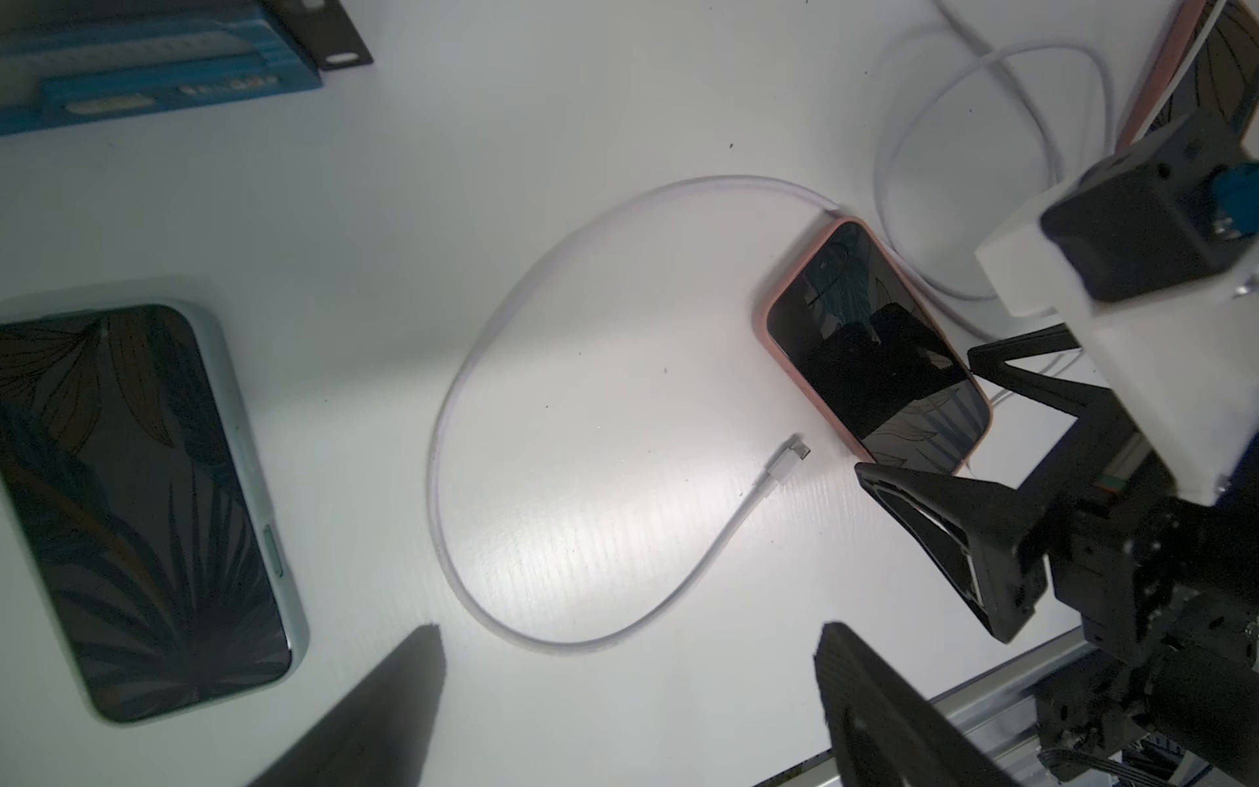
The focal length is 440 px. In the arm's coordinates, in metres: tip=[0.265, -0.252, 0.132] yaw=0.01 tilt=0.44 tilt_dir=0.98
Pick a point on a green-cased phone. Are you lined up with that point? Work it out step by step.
Green-cased phone: at (157, 504)
Spot straight below the gripper: (565, 476)
Error right in the picture ≈ -0.154 m
Error up in the picture ≈ 0.005 m (measured in the arm's xy plane; from this camera angle, the point appears below the landing spot)
Picture right, in the arm's axes = (cos(yaw), sin(yaw)) = (cos(0.01), sin(0.01)) = (1.000, 0.010)
Picture up, in the arm's axes = (-sin(yaw), cos(yaw)) = (-0.010, 1.000)
Move = error right × picture right + error up × picture up = -0.154 × (1.000, 0.010) + 0.005 × (-0.010, 1.000) = (-0.154, 0.003) m
Goal = tip + move = (0.265, -0.252) + (-0.154, 0.003) = (0.111, -0.249) m
Length of the move = √((-0.154)² + 0.003²) = 0.154 m
Lined up (within 0.02 m)? 0.154 ≥ 0.02, so no
